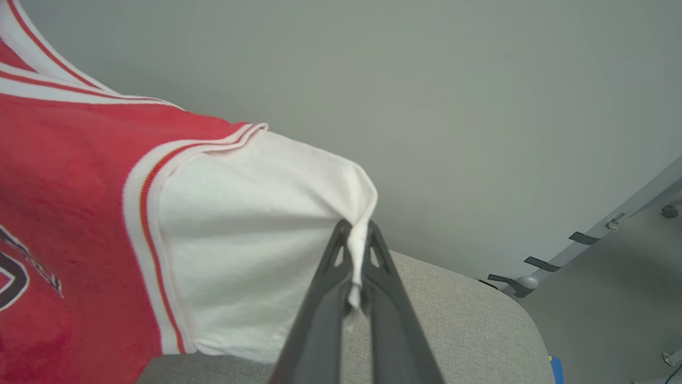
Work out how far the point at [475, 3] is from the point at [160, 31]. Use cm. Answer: 46.7 centimetres.
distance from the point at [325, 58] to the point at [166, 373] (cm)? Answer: 40.8 centimetres.
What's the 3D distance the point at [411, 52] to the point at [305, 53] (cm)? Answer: 14.9 centimetres.
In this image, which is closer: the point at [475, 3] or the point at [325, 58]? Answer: The point at [475, 3].
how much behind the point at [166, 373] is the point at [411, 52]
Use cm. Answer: 15.4 centimetres.
